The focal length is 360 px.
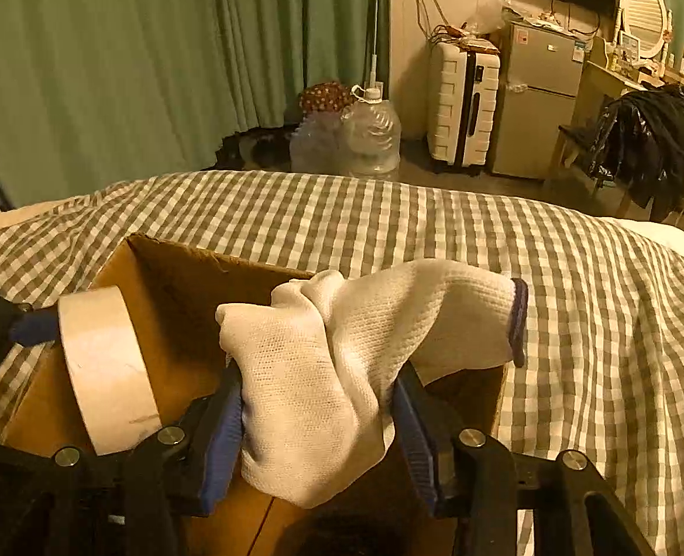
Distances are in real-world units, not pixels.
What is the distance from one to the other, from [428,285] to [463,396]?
0.081 m

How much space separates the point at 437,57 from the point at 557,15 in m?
0.836

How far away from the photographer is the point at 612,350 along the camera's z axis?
22.6 cm

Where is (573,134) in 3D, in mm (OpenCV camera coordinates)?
(907, -546, 1110)

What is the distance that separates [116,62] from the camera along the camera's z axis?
0.878 metres

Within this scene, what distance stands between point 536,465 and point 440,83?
1.645m

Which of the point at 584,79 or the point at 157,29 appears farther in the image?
the point at 584,79

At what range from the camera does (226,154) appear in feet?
5.888

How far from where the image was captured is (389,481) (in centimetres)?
19.4

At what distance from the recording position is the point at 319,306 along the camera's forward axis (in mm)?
120

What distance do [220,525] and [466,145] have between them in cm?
173.6

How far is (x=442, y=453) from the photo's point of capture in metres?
0.075

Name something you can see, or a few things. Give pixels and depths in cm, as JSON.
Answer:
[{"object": "grey-and-white checked cover", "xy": [615, 291], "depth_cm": 25.9}, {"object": "white suitcase", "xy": [463, 104], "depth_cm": 143.0}, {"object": "white knitted glove", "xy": [340, 350], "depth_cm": 11.0}, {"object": "small fridge", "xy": [539, 98], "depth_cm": 135.5}, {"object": "box", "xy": [182, 285], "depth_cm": 21.3}, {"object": "tape roll", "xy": [106, 367], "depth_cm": 10.9}]

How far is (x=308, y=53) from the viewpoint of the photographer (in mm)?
1792

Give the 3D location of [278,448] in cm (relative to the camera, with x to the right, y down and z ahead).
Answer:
(-1.9, 5.4, 10.3)

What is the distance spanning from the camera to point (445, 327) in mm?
118

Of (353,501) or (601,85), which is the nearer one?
(353,501)

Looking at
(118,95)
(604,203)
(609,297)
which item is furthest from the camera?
(604,203)
